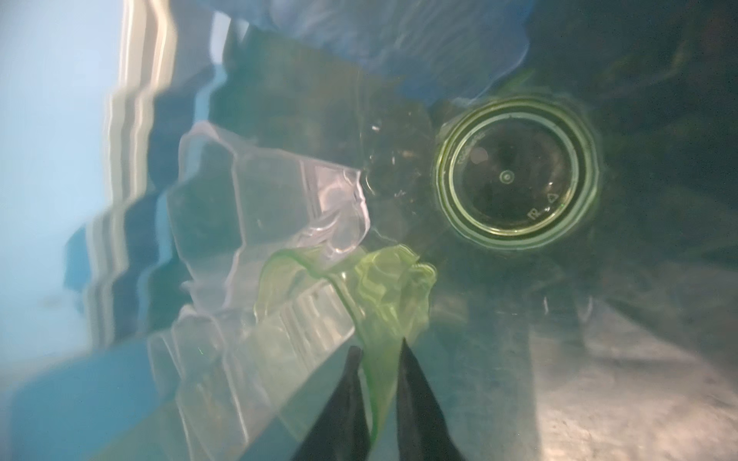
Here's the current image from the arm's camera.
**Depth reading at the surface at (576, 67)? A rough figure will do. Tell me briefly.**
Its depth is about 4 in.

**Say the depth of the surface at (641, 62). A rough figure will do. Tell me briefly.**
It's roughly 4 in from the lens.

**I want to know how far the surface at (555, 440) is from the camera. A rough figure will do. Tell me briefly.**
The depth is 5 in.

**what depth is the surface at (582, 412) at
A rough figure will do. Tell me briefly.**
The depth is 4 in.

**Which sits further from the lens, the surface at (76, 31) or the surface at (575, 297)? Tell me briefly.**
The surface at (76, 31) is more distant.

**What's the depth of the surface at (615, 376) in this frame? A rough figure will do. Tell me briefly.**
I'd say 4 in.

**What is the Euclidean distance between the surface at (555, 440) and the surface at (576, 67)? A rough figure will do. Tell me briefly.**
Estimated: 6 in.

